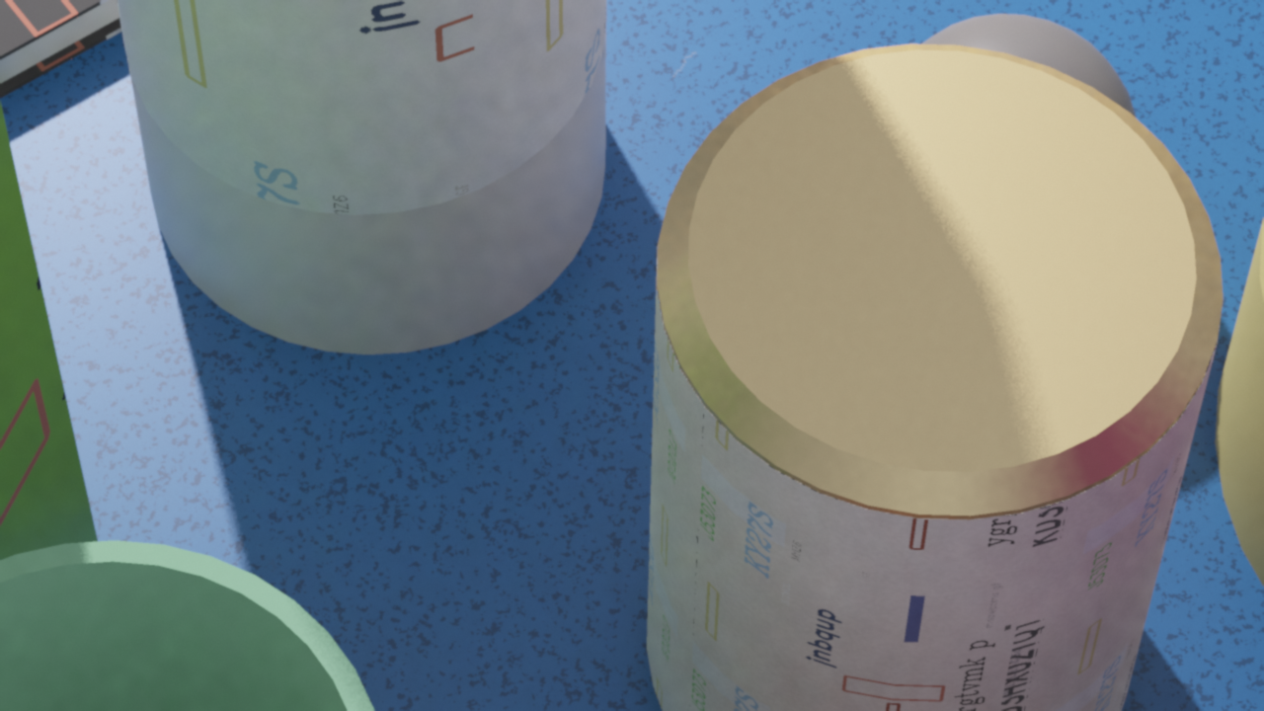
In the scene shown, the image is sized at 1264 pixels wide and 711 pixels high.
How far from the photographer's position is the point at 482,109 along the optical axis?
0.569 m

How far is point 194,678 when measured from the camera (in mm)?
492

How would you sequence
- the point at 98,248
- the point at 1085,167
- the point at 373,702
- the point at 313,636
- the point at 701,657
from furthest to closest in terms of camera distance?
the point at 98,248 > the point at 373,702 > the point at 701,657 > the point at 1085,167 > the point at 313,636

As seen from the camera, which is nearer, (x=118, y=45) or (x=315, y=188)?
(x=315, y=188)

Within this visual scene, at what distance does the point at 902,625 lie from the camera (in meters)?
0.504

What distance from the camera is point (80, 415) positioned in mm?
610

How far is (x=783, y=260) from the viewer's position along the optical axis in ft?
1.623

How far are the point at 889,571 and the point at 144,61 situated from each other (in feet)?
0.511

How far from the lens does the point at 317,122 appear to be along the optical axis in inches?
22.17

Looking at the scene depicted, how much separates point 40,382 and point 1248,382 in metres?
0.184

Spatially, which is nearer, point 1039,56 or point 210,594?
point 210,594

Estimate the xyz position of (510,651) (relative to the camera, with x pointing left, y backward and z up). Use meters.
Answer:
(0.019, -0.588, -0.046)

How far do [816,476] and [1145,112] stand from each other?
18.4 cm

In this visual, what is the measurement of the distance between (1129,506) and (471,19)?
12.3 cm

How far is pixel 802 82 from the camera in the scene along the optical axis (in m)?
0.510

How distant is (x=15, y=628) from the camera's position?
48.0cm

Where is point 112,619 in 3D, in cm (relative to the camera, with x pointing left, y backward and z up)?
(6.6, -48.3, -3.3)
